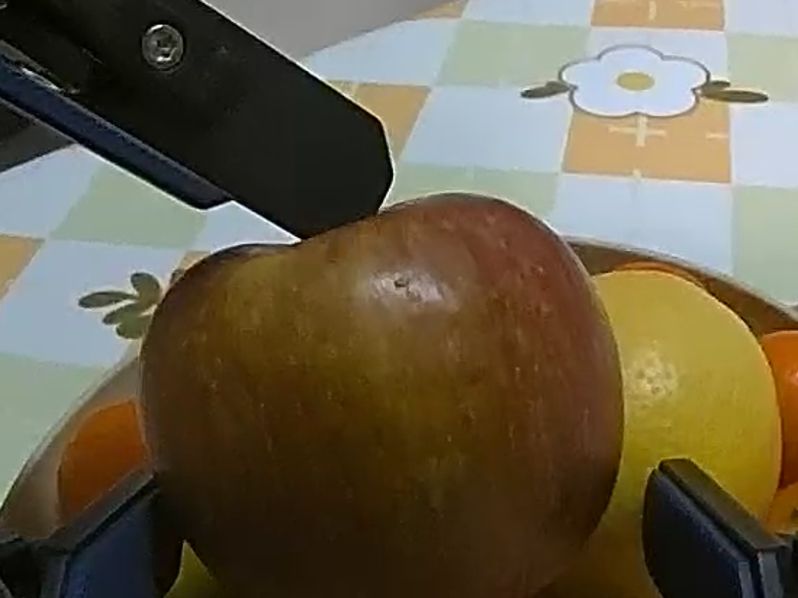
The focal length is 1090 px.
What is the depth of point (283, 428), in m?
0.11
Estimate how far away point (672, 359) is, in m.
0.17
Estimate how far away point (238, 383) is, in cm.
11.8
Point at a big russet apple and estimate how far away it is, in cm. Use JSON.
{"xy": [386, 408], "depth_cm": 11.2}
